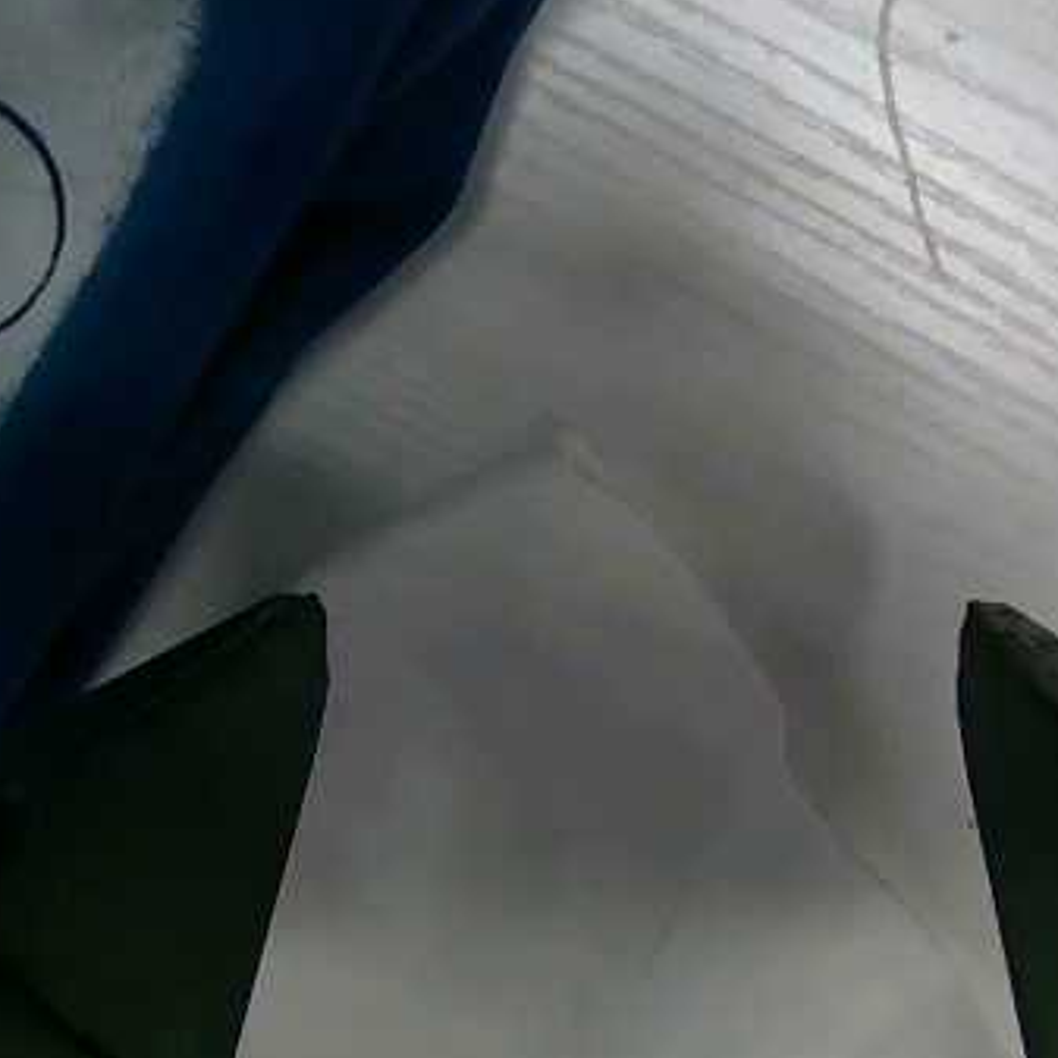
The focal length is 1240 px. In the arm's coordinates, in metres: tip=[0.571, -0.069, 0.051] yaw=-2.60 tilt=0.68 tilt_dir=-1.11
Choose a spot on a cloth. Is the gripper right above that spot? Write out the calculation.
Cloth: at (108, 29)
Spot straight below the gripper: (630, 562)
Offset right in the picture ≈ -0.054 m
Offset up in the picture ≈ 0.067 m
Picture right, in the arm's axes = (cos(yaw), sin(yaw)) = (cos(-2.60), sin(-2.60)) = (-0.857, -0.516)
Picture up, in the arm's axes = (-sin(yaw), cos(yaw)) = (0.516, -0.857)
Move = offset right × picture right + offset up × picture up = -0.054 × (-0.857, -0.516) + 0.067 × (0.516, -0.857) = (0.081, -0.030) m
Goal = tip + move = (0.571, -0.069) + (0.081, -0.030) = (0.652, -0.099) m
Distance to move = √(0.081² + (-0.030)²) = 0.086 m
Lined up (within 0.02 m)? 0.086 ≥ 0.02, so no
